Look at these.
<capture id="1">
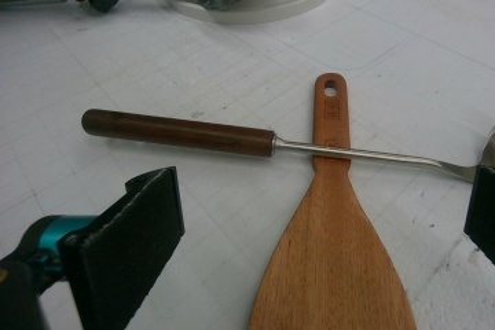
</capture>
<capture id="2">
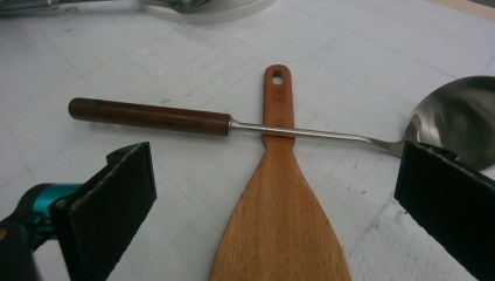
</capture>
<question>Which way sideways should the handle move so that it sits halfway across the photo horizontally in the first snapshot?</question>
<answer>right</answer>
